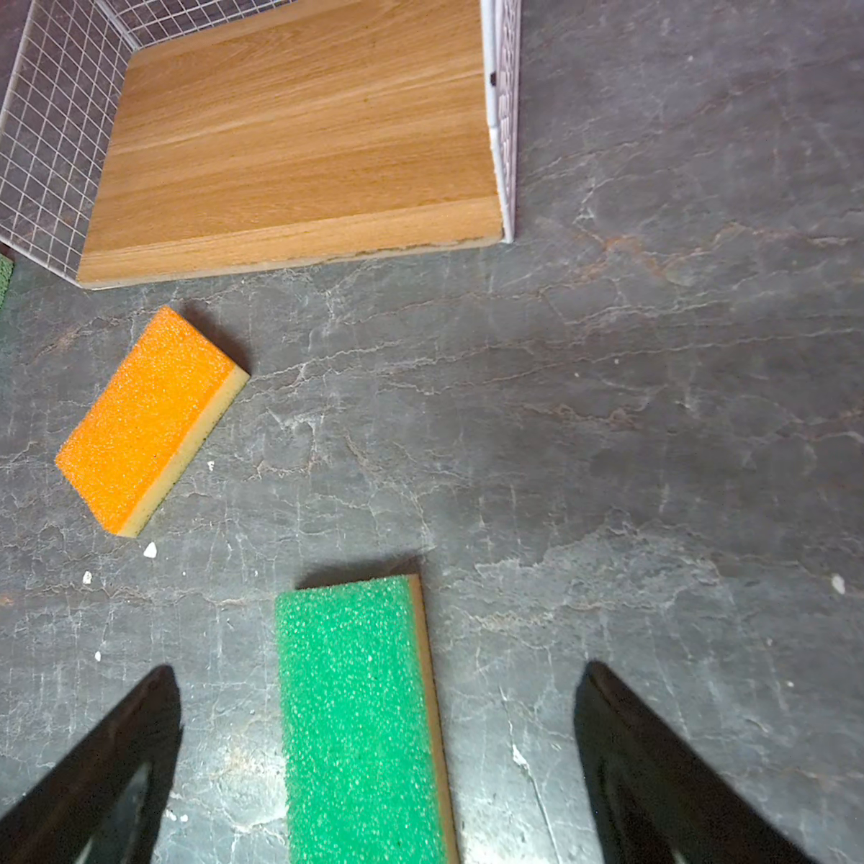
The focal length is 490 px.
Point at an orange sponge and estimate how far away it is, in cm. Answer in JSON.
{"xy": [150, 418], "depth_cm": 28.3}
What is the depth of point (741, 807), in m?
0.061
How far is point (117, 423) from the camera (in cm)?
29.0
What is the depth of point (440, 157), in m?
0.268
